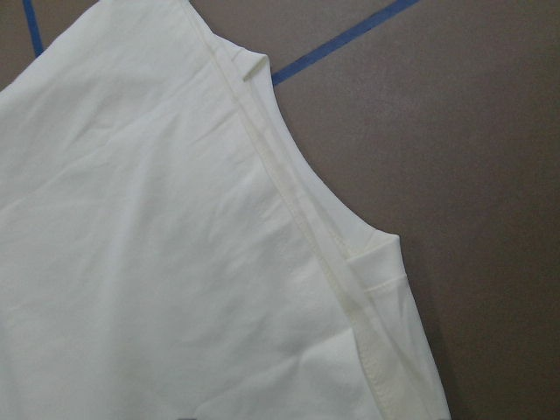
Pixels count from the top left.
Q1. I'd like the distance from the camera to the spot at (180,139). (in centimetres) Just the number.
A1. 30.0

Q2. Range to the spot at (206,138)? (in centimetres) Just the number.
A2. 29.3

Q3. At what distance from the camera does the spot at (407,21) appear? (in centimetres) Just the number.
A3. 27.9

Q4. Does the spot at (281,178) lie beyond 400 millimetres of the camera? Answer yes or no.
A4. No

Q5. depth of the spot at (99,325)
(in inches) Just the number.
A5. 10.8

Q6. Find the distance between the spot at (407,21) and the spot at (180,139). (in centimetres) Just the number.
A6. 18.1

